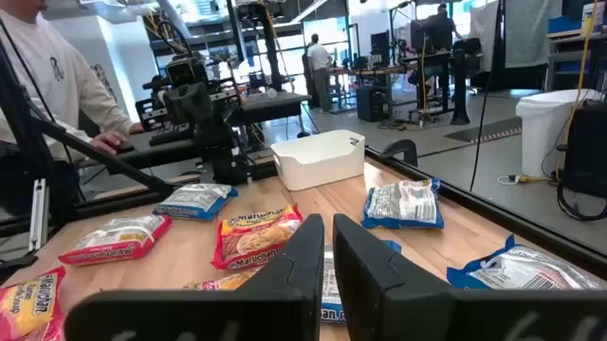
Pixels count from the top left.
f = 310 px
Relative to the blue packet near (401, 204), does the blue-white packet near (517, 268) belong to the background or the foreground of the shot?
the foreground

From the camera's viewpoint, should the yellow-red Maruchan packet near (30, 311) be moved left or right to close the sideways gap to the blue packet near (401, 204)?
right

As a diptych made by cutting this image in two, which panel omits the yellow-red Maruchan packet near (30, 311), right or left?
right

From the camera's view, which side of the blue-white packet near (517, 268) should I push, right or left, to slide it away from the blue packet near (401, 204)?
left

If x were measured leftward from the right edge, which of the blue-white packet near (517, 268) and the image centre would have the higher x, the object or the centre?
the centre

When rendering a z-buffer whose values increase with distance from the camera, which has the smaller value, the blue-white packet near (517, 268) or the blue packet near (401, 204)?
the blue-white packet

